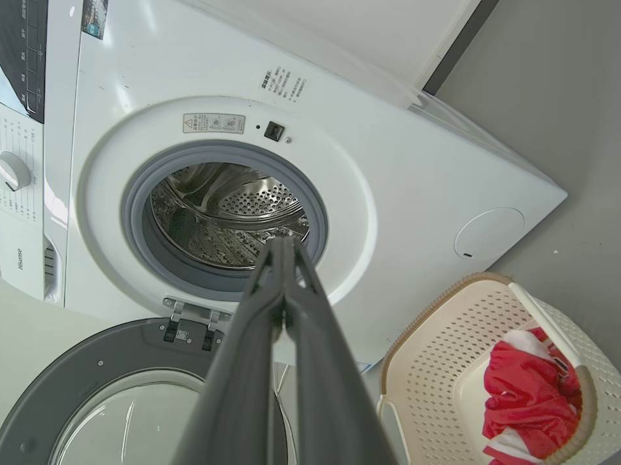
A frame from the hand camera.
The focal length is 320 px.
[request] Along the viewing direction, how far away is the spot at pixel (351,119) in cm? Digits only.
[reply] 41.1
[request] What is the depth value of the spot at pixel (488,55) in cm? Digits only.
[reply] 82.6
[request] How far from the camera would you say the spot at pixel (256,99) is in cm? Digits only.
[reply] 38.3
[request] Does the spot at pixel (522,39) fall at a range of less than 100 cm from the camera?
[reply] Yes.
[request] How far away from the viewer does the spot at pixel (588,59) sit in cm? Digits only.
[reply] 58.9
